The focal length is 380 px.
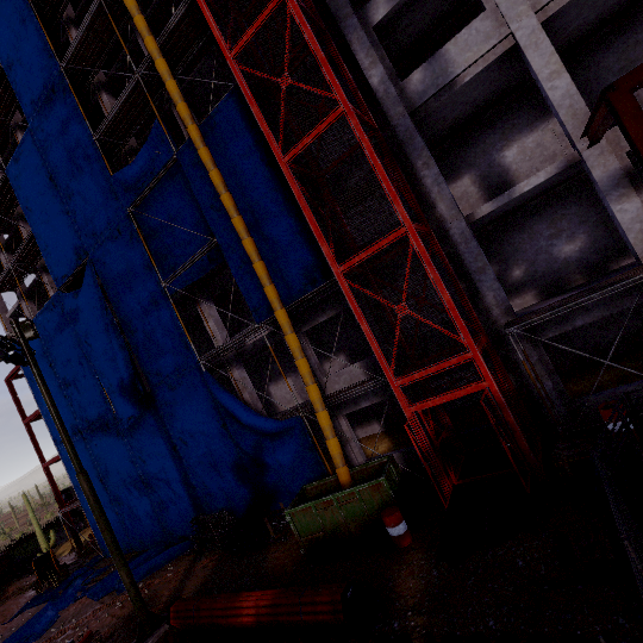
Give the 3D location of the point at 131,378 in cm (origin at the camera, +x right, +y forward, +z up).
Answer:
(-995, 1929, -299)

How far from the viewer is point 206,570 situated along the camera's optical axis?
14711 mm

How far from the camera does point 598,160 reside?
11.3 m

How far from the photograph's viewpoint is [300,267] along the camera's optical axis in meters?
14.1

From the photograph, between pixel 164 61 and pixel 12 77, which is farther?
pixel 12 77

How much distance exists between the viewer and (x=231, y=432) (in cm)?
1687

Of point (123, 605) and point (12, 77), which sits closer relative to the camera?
point (123, 605)

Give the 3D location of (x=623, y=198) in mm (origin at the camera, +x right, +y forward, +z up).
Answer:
(8323, 11156, 3375)

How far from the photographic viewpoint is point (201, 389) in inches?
687

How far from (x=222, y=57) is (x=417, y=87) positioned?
9.45 meters

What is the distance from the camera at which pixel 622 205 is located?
1119cm

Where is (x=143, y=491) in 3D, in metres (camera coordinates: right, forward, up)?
(-10.23, 20.86, -9.74)

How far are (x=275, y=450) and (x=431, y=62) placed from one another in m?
15.1

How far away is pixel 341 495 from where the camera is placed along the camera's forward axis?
11.6 meters

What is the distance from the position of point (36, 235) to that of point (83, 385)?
9237mm

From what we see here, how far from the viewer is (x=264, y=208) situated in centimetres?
1446

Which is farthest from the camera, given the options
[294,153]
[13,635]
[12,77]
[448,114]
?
[12,77]

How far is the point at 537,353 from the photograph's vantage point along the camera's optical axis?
41.8 feet

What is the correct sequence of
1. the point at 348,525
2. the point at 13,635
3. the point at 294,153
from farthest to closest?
the point at 13,635
the point at 294,153
the point at 348,525

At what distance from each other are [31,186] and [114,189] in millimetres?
7496

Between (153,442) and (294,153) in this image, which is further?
(153,442)

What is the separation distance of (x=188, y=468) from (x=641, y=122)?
66.8 ft

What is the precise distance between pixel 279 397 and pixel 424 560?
14.5 metres
